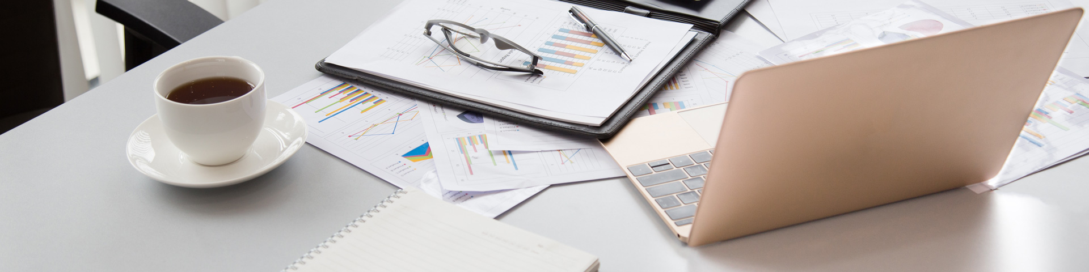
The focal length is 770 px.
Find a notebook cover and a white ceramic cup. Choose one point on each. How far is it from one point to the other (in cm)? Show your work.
Notebook cover: at (531, 118), depth ≈ 65.7 cm
White ceramic cup: at (212, 119), depth ≈ 55.0 cm
Difference in the image plane ≈ 22.6 cm
Depth difference = 65.7 - 55.0 = 10.7 cm
Distance = √(difference in the image plane² + depth difference²) = √(22.6² + 10.7²) = 25.0 cm
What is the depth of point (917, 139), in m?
0.527
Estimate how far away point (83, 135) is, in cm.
64.7
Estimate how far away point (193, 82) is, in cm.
59.3
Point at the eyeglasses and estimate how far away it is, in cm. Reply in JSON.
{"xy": [476, 49], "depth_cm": 76.4}
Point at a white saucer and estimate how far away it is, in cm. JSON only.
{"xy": [207, 177], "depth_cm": 57.9}
